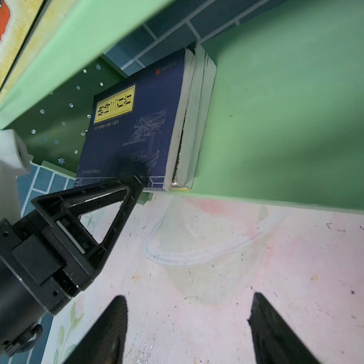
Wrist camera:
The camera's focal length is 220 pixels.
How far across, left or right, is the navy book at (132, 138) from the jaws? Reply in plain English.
The side-to-side move that centers the gripper on the navy book at (132, 138) is 5.0cm to the left.

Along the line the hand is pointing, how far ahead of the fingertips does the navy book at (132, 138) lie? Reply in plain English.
Along the gripper's pointing direction, the navy book at (132, 138) lies ahead of the fingertips by 15.4cm.

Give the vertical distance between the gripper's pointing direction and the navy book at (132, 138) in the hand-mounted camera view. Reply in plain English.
Aligning the fingers with the navy book at (132, 138), as seen in the wrist camera, takes a vertical move of 2.5cm up.

